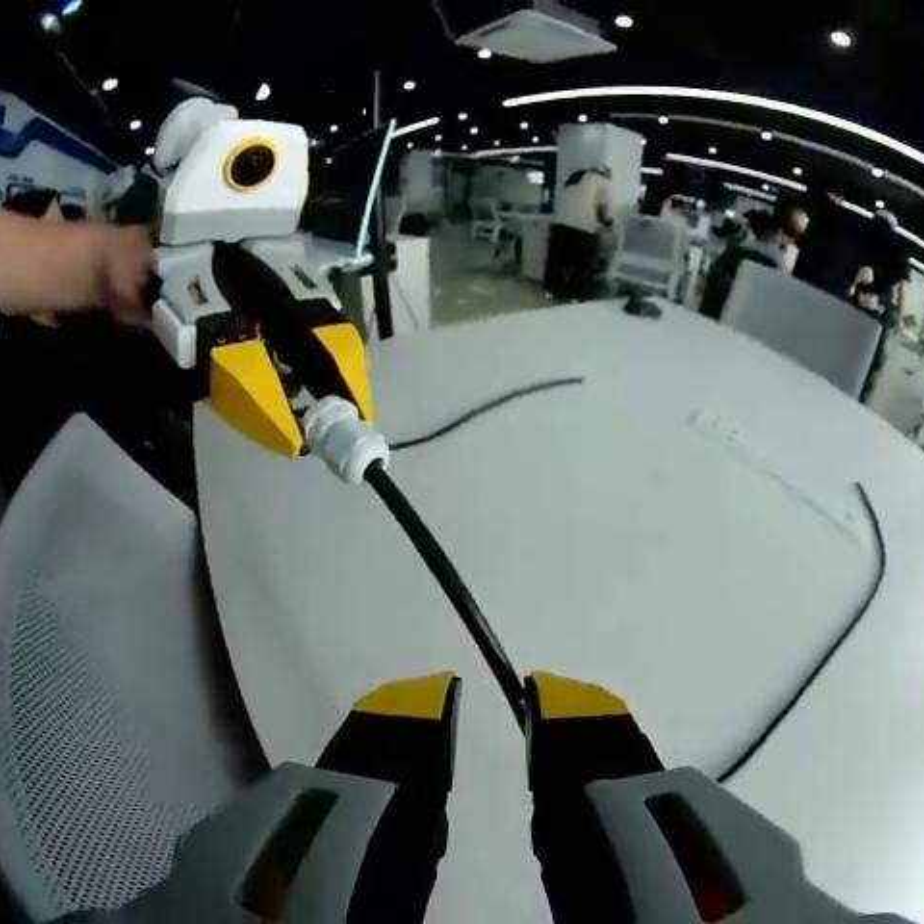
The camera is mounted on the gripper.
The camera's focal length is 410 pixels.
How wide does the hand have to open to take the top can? Not in view
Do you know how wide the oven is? Not found
